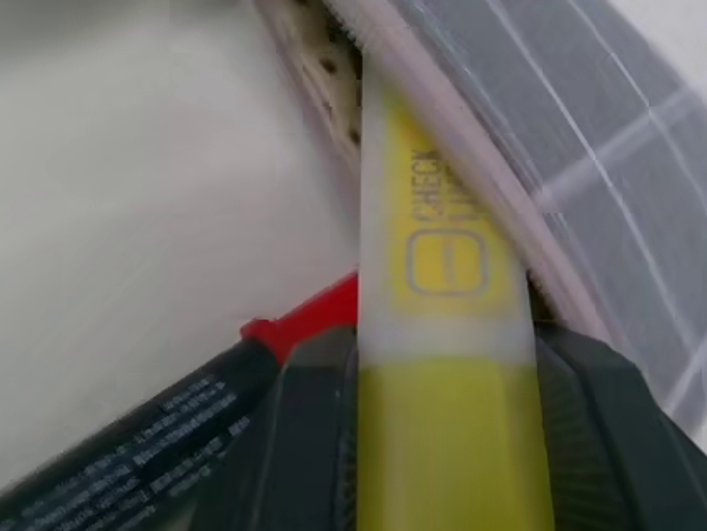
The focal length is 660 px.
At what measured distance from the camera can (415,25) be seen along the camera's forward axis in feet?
0.347

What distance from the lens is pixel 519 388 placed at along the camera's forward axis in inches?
3.29

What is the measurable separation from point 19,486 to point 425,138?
81 mm

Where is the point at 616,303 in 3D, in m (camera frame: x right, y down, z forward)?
(0.044, 0.006, 0.107)

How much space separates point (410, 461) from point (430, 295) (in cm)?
2.4

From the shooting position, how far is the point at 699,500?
0.060 metres

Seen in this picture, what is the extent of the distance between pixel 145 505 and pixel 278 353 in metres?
0.034

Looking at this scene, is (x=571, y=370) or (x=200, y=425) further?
(x=200, y=425)

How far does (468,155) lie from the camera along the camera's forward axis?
0.100m

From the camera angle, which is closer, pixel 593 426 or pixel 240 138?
pixel 593 426

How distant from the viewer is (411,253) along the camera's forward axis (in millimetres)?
96

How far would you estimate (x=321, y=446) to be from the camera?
6.5 cm

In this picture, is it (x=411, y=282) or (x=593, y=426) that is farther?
(x=411, y=282)

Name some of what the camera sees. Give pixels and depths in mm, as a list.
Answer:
- highlighter [444,443]: 80 mm

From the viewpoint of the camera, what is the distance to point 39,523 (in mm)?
92

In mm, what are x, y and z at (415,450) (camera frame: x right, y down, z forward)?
(8, 23, 80)

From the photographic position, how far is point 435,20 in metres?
0.113

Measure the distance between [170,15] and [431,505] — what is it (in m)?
0.130
